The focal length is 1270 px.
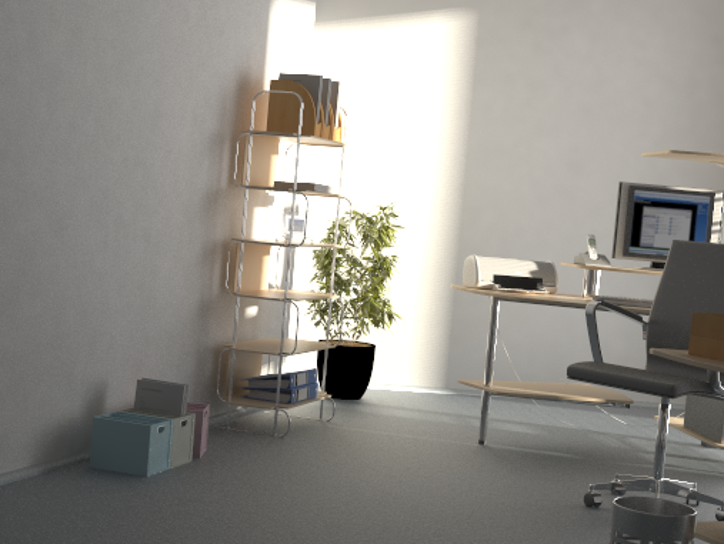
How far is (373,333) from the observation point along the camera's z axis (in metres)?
7.68

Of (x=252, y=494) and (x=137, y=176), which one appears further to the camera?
(x=137, y=176)

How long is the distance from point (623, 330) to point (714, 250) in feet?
9.40

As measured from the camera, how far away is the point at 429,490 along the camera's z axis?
4890 millimetres

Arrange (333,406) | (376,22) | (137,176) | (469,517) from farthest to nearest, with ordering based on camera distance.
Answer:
(376,22) → (333,406) → (137,176) → (469,517)

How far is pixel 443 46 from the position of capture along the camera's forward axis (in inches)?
301

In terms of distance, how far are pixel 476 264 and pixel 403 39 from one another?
2.04 metres

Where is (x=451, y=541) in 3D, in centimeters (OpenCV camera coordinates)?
(29, 88, 413)

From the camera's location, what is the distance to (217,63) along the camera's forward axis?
5.70 metres

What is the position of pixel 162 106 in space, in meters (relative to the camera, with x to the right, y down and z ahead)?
(-0.83, -0.69, 5.26)

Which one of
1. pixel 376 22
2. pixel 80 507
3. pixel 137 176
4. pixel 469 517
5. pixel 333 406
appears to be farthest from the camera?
pixel 376 22

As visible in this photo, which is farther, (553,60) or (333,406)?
(553,60)

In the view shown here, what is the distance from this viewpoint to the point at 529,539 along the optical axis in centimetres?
426

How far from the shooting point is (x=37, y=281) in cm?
452

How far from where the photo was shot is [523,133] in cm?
773

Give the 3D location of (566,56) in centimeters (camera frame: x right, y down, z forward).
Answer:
(124, -131, 774)

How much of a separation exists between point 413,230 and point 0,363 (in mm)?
3717

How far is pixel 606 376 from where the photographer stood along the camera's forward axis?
471 centimetres

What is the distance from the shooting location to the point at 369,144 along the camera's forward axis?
300 inches

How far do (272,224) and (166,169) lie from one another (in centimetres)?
119

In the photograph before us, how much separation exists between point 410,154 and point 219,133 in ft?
6.87

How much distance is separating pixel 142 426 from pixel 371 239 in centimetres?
259

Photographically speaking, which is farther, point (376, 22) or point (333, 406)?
point (376, 22)
